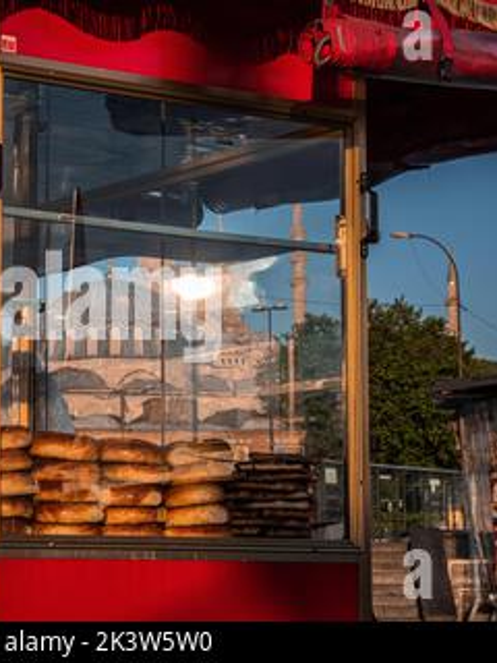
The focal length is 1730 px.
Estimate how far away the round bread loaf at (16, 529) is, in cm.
584.0
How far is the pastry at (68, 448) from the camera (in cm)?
620.7
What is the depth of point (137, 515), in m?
6.230
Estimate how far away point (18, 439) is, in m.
5.945
